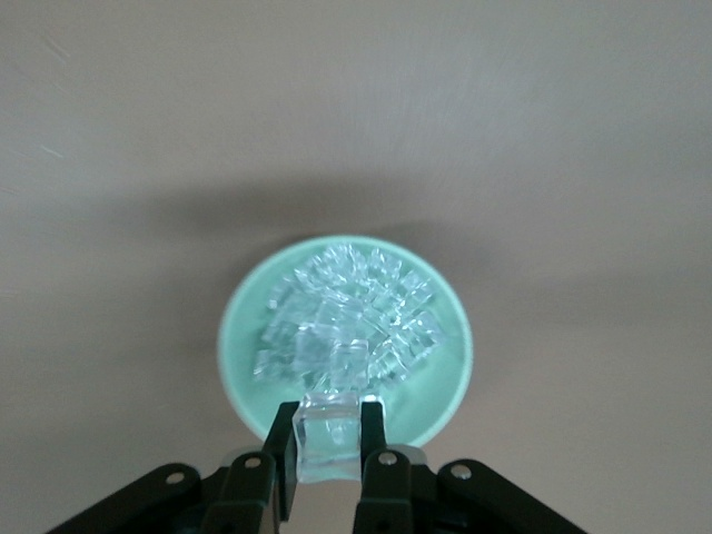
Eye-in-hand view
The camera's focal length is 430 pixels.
- Less than 5 in between the lens and the spot at pixel (x=167, y=285)?
- No
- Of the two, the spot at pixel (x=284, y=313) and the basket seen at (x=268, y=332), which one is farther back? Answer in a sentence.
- I can't spot any basket.
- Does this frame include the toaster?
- No
- What is the depth value of the ice cube seen at (x=329, y=441)? Tell me briefly.
- About 5.6 in from the camera.
